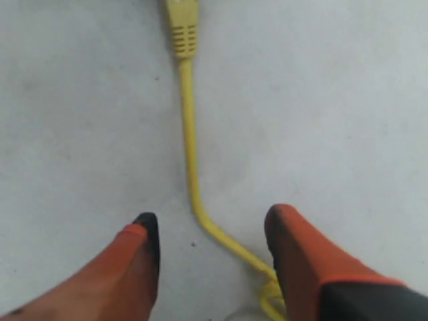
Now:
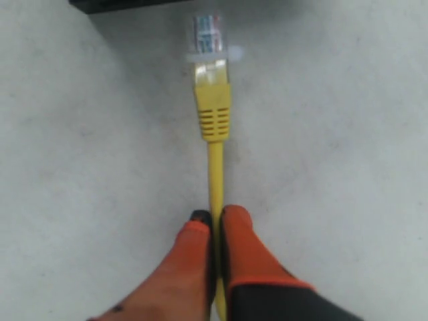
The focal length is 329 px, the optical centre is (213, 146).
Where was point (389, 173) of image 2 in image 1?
[328, 112]
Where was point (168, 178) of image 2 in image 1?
[124, 128]
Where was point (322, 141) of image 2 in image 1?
[268, 84]
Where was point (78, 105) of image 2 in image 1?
[21, 56]
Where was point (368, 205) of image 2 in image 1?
[311, 142]
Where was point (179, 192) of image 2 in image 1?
[136, 142]
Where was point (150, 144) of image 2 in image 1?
[102, 94]
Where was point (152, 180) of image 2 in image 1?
[107, 131]
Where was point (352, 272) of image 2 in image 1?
[301, 204]
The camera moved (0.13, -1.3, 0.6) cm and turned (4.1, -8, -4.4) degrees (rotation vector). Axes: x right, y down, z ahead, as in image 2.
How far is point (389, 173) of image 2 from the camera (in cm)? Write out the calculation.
In image 1: (328, 112)
Lens distortion: small
Corrected for the turn = (328, 112) rotated by (-4.1, 8, 4.4) degrees = (383, 146)
Shift in y = 146 - 173 = -27 px
Pixels from centre = 146 - 146 = 0 px
Depth = (focal length * move down - pixels from centre * move ahead) / shift = (329 * (-1.3) - 0 * 0.6) / (-27) = (-427.7 - 0) / (-27) = -427.7 / (-27) = 15.8 cm
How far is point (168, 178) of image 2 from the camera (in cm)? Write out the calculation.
In image 1: (124, 128)
Lens distortion: small
Corrected for the turn = (124, 128) rotated by (-4.1, 8, 4.4) degrees = (173, 147)
Shift in y = 147 - 178 = -31 px
Pixels from centre = 147 - 146 = 1 px
Depth = (focal length * move down - pixels from centre * move ahead) / shift = (329 * (-1.3) - 1 * 0.6) / (-31) = (-427.7 - 0.6) / (-31) = -428.3 / (-31) = 13.8 cm
